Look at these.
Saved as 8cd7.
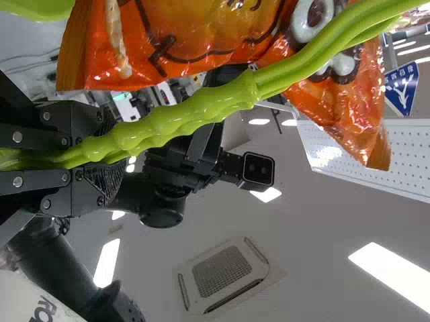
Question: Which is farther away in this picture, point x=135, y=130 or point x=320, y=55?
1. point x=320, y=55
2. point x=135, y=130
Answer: 2

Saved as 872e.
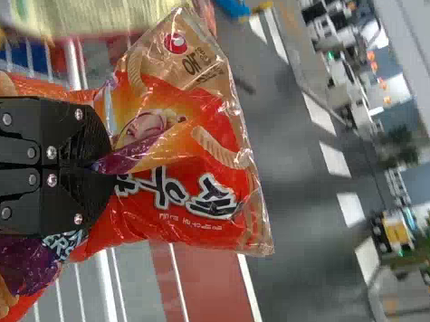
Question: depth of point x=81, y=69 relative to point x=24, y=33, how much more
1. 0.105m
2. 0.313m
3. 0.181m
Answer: 1

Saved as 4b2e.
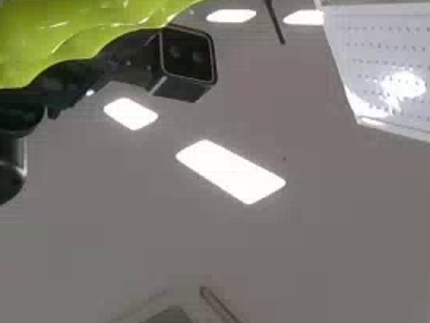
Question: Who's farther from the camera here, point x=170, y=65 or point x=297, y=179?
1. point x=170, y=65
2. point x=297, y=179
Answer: 2

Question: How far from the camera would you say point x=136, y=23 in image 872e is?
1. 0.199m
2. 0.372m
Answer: 2

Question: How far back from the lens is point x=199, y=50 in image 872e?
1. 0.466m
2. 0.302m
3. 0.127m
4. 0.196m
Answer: 4

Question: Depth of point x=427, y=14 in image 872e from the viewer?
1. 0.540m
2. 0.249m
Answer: 2

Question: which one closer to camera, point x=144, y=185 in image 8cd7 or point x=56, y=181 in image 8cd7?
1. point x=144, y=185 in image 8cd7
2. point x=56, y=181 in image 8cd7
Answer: 2

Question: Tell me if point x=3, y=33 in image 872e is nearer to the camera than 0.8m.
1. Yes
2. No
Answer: 1

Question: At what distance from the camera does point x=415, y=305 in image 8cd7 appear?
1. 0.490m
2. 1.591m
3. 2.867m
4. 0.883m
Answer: 2

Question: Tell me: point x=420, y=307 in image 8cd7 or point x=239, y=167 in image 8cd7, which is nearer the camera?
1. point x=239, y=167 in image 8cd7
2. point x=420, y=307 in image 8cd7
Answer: 1

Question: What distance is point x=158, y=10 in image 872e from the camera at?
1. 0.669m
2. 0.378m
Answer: 2

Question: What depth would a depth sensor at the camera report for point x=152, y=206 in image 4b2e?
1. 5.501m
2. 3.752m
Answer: 2

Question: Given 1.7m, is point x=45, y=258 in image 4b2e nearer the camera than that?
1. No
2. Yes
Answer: 1

